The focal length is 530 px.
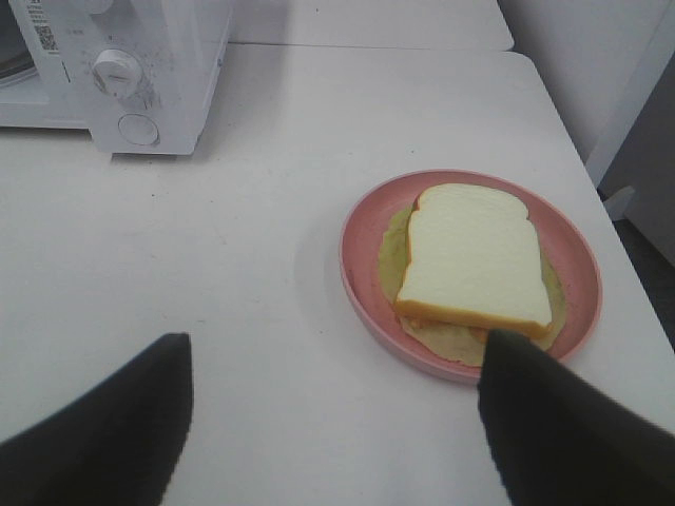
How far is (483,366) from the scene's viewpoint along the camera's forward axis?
0.392 ft

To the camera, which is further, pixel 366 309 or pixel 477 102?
pixel 477 102

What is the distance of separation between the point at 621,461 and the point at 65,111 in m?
0.52

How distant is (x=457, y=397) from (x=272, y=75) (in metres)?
0.45

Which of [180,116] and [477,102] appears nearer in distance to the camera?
[180,116]

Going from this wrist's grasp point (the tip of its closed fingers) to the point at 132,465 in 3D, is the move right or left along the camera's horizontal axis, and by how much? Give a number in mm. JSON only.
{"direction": "left", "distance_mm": 34}

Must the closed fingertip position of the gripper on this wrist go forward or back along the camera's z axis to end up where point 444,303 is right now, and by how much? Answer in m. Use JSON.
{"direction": "forward", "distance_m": 0.252}

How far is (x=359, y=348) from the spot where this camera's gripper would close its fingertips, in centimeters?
28.5

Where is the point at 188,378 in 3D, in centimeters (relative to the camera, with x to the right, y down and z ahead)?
(-3.3, 3.2, 11.6)

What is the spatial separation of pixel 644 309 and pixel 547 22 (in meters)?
0.42

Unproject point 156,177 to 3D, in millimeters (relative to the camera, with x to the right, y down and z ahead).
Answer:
(-178, -54, 519)

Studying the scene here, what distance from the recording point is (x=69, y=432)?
0.08 meters

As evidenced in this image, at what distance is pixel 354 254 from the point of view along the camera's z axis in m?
0.44

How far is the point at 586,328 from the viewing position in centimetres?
38.7

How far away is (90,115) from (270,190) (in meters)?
0.17

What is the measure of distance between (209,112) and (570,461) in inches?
22.36

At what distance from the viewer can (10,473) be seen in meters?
0.07

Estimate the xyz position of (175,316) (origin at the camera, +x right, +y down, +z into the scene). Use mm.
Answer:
(-127, 66, 413)

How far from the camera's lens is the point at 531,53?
0.74m

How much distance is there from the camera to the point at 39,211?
485 mm

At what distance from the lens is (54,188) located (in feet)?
1.66

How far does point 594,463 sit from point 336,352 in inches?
12.88

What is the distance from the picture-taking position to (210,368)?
38.5 cm

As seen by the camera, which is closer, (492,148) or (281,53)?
(492,148)

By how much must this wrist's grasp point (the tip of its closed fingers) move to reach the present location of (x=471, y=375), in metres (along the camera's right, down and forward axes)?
(0.091, 0.066, 0.239)

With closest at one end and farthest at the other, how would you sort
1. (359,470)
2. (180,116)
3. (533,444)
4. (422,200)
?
(533,444) < (359,470) < (422,200) < (180,116)

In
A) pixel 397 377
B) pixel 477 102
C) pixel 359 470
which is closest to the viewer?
pixel 359 470
